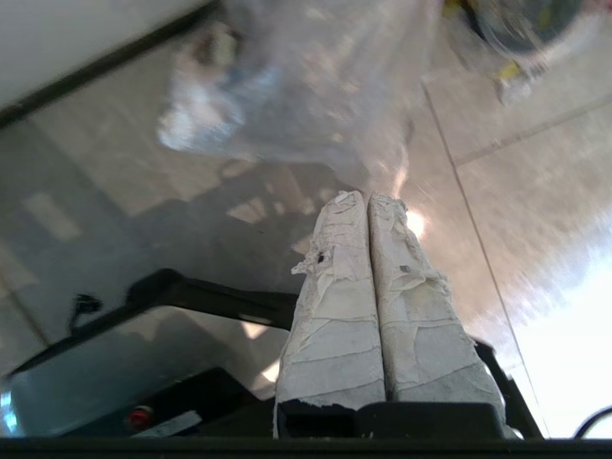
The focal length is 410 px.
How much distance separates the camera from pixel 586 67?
2.028 ft

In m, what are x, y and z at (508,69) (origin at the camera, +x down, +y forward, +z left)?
(-0.223, 0.554, -0.281)

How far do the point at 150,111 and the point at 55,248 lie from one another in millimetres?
307

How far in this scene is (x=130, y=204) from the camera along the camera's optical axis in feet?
2.380

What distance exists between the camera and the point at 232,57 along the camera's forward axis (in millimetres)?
566

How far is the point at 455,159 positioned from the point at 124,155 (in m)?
0.552

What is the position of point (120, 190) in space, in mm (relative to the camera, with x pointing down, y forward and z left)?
(-67, 720, 316)

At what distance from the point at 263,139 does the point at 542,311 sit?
23.01 inches

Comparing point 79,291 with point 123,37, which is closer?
point 123,37

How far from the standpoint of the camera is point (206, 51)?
576 mm

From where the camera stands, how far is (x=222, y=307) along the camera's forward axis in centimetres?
51.1

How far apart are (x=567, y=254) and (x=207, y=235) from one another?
2.075 ft

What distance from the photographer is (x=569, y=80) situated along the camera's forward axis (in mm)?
625

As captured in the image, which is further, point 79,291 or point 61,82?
point 79,291

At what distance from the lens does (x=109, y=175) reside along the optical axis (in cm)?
71.5

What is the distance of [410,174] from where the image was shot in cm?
67.9

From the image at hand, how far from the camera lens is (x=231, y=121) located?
2.155 ft

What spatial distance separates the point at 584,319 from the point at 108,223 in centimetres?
87.4

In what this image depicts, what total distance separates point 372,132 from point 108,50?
0.416m

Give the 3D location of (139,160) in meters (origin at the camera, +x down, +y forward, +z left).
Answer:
(-0.115, 0.705, 0.279)
